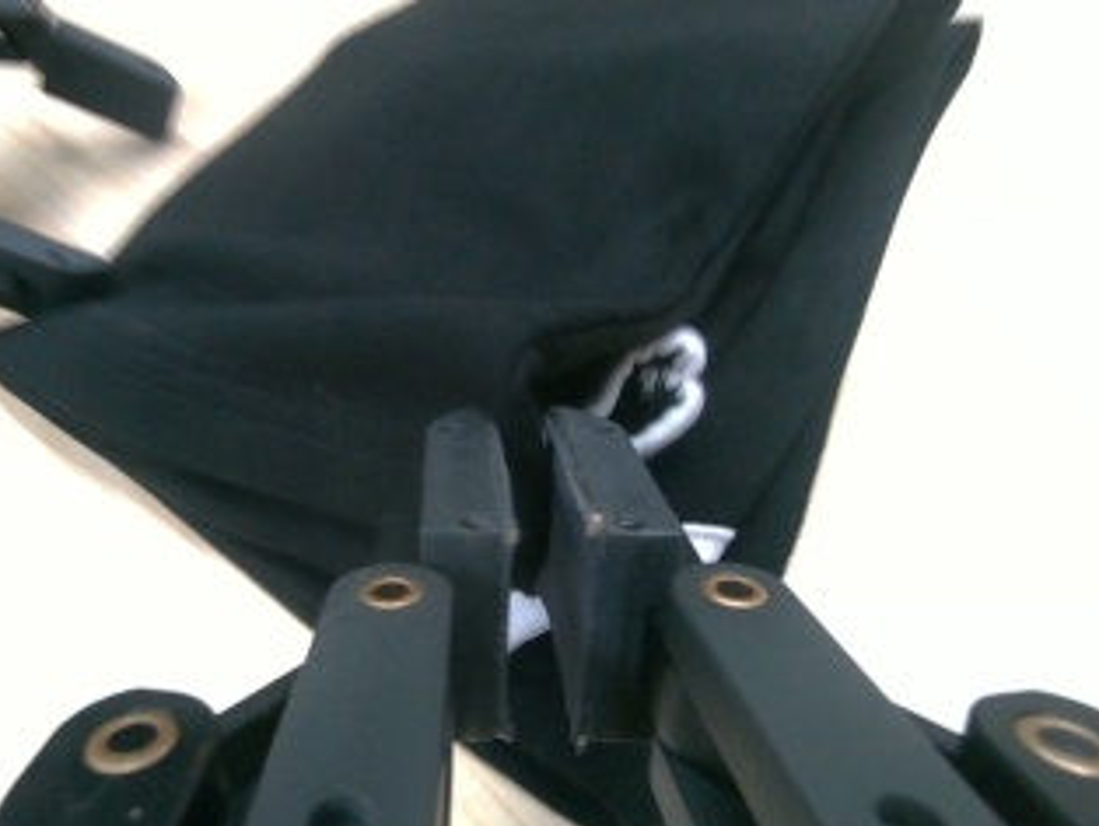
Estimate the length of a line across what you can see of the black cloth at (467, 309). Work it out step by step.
Actual size ≈ 19.7 cm
Edge pixels: (61, 309), (862, 309)
Size in the image = 862 - 61 = 801 px
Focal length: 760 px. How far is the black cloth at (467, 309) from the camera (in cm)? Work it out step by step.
Distance = focal length · actual size / size in the image = 760 · 19.7 / 801 = 18.7 cm
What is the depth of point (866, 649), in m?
0.130
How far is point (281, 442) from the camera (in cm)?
16.9
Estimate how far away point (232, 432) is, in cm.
17.3
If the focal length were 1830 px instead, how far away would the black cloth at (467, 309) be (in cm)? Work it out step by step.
Distance = focal length · actual size / size in the image = 1830 · 19.7 / 801 = 45.0 cm
